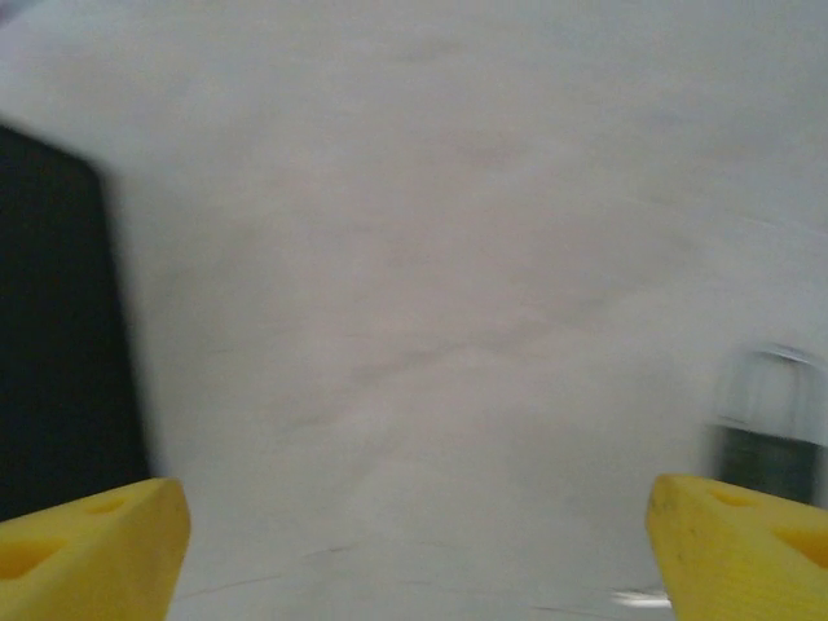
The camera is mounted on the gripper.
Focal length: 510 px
**Question:** Teleop check — nudging the hand 1.2 inches forward, would it still be short of the padlock located at (778, 462)?
[A] No [B] Yes
**Answer:** B

**Question:** Tell me whether the padlock located at (778, 462) is left or right of the end effector.
[A] left [B] right
**Answer:** B

